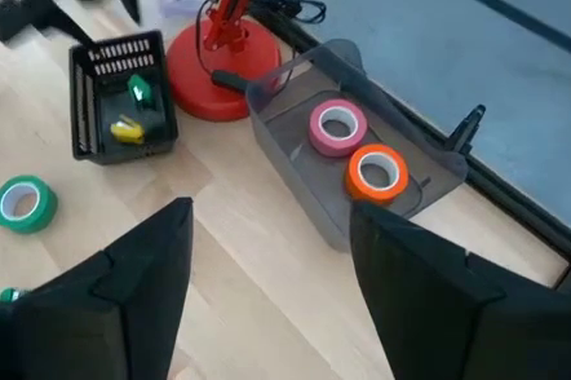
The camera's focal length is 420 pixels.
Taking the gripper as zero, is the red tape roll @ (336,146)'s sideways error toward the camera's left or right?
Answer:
right
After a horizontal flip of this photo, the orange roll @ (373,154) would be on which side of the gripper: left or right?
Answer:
left
